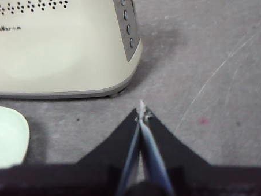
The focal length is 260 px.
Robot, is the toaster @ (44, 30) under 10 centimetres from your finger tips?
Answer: No
